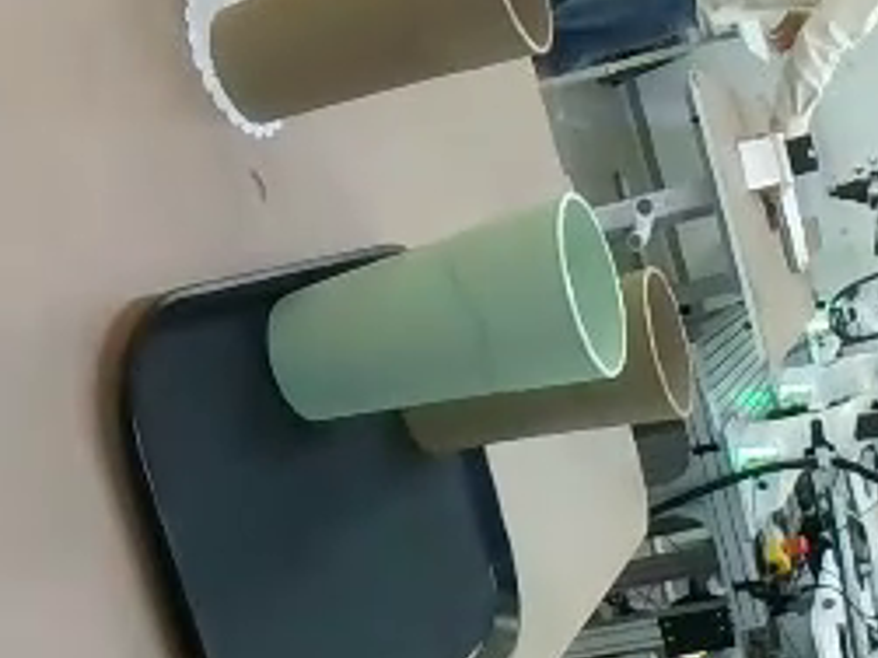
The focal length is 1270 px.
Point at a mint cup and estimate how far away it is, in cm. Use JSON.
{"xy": [512, 306], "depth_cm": 54.9}
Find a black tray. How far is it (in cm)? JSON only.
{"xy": [330, 554], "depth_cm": 62.2}
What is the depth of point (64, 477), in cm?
45.0
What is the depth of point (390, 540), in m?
0.683
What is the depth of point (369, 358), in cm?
58.3
